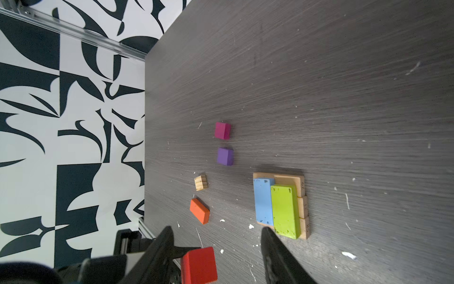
1. In the gripper's frame, what is the left/right and up/down move toward the red block at pixel (199, 272) in centimetres? No need to be exact. Just the number. Positive means right and down.
-2, 10
2. tcp to the magenta block at pixel (223, 127) along the approach axis, how far
In centimetres, please. No need to be exact. Just the number.
24
3. left or right for the purple block at pixel (224, 153)
right
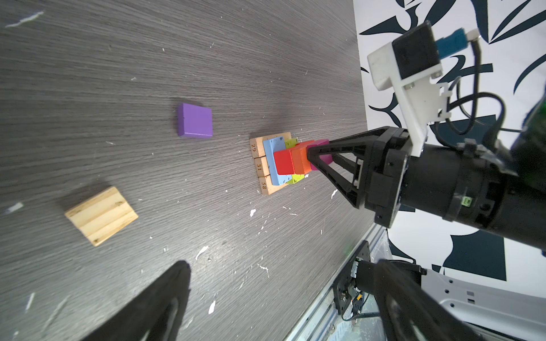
4. In the gripper's frame, what is the left/right and up/down move toward the purple block at pixel (194, 116) in centimetres? No need to be exact. Just the number. Count right and down as positive.
-8, -4
5. tcp to the orange block at pixel (298, 152) along the approach axis, how far
In centimetres, please. No need to be exact. Just the number.
14
6. left or right for the plain tan block at pixel (105, 213)
left
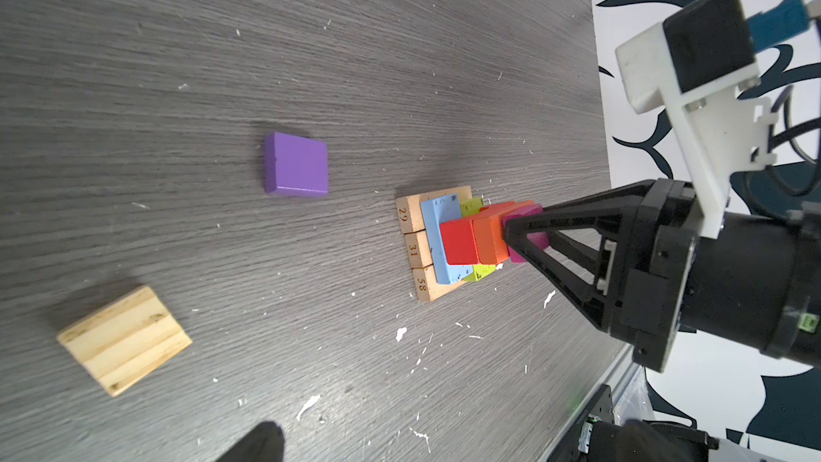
7. In the gripper's frame, what is the left/right and up/down move toward the purple block at pixel (294, 155) in centimetres? No need to be exact. Just the number. Use signs: + is right and down.
-8, -4
8. tcp to the plain tan block at pixel (132, 336) along the approach axis, how far
In centimetres, please. No need to be exact. Just the number.
5
9. left or right for the orange block at pixel (487, 226)
right
